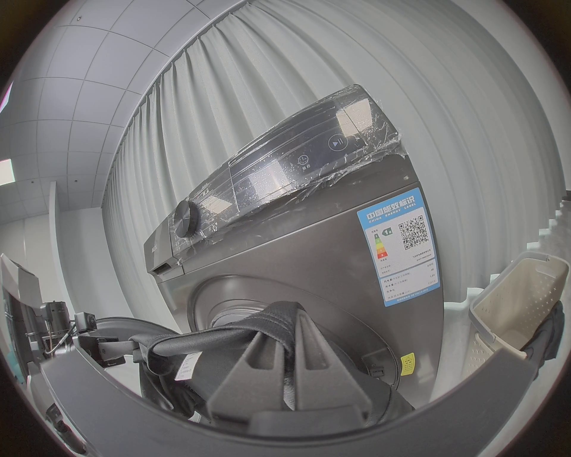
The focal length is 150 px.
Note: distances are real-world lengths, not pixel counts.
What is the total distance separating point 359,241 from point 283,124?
156 mm

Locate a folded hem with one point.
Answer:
[209,341]

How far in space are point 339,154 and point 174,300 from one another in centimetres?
47.2

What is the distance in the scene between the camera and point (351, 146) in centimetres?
12.8

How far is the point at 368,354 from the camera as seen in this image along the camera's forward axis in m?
0.166

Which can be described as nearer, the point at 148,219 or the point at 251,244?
the point at 251,244

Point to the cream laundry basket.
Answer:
[518, 304]

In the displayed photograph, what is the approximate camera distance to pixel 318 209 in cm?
15.5

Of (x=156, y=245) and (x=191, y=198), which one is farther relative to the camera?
(x=156, y=245)

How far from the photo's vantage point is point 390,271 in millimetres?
139

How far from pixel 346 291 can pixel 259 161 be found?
18.1 cm

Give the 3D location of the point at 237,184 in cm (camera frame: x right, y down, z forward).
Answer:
(-6.2, -5.5, 18.7)

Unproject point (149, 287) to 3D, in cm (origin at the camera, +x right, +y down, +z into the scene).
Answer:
(-160.3, 69.3, 136.1)

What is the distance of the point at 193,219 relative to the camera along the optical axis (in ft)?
0.704

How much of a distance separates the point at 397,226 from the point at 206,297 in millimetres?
334

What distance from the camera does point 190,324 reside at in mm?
321

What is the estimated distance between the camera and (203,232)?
0.709 feet

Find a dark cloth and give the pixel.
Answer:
(550, 333)

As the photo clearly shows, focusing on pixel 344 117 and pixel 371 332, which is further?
pixel 371 332

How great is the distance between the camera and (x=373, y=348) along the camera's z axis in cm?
16.1
